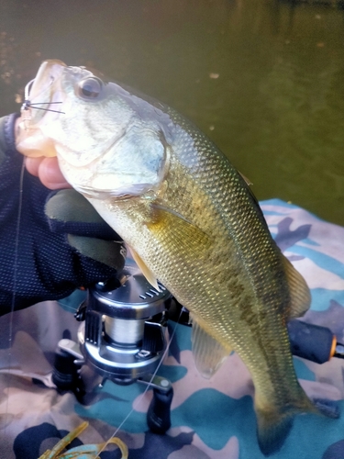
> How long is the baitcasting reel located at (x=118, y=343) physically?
11 cm
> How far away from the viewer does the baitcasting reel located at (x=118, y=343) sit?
40 cm
